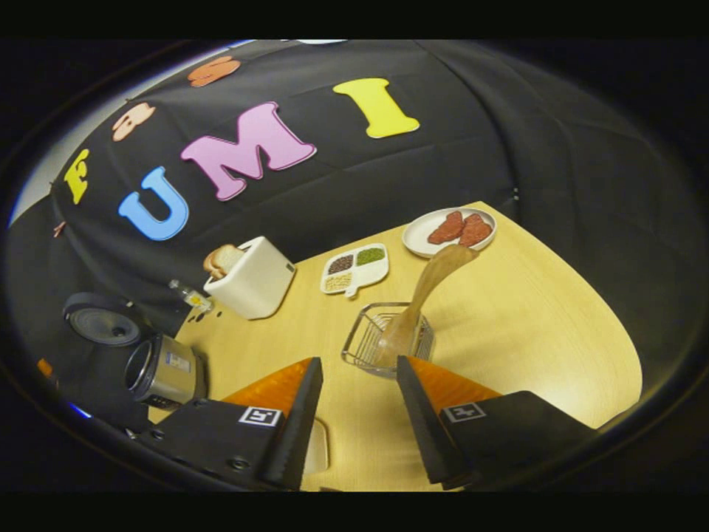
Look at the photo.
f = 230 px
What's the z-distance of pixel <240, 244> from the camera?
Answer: 71.6 centimeters
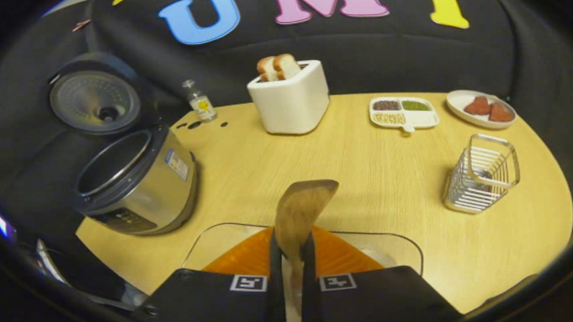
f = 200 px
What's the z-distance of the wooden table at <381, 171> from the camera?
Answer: 30.2 centimeters
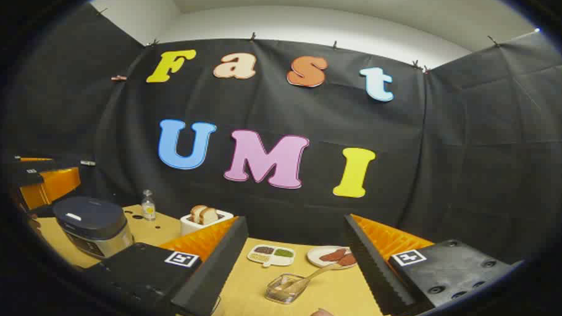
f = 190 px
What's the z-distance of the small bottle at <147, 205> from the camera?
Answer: 68.5 centimeters
